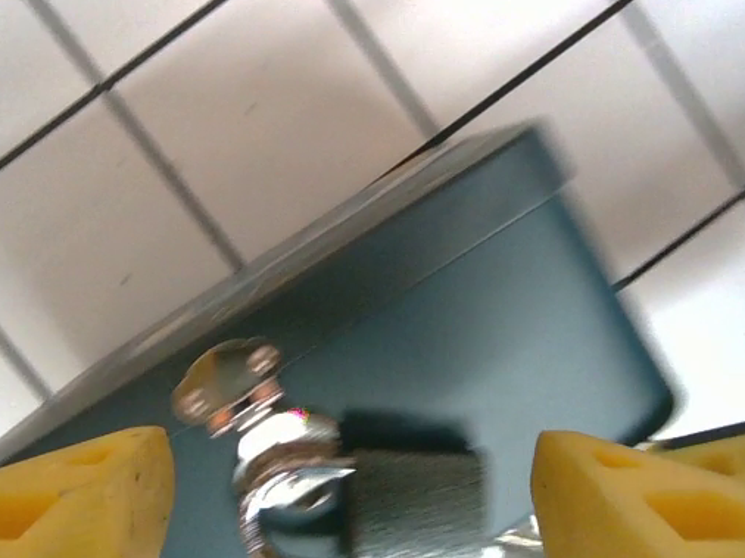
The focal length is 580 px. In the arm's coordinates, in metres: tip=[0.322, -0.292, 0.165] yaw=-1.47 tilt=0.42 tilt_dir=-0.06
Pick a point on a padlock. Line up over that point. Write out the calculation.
Padlock: at (412, 516)
Going straight down, the gripper lands at: (341, 405)
Gap right in the picture ≈ 0.014 m
Gap up in the picture ≈ -0.022 m
Picture right, in the arm's axes = (cos(yaw), sin(yaw)) = (cos(-1.47), sin(-1.47)) = (0.101, -0.995)
Picture up, in the arm's axes = (-sin(yaw), cos(yaw)) = (0.995, 0.101)
Move = gap right × picture right + gap up × picture up = 0.014 × (0.101, -0.995) + (-0.022) × (0.995, 0.101) = (-0.020, -0.016) m
New position = tip + move = (0.322, -0.292) + (-0.020, -0.016) = (0.302, -0.308) m
Length of the move = √((-0.020)² + (-0.016)²) = 0.026 m
Lined up already (within 0.02 m)? 0.026 ≥ 0.02, so no
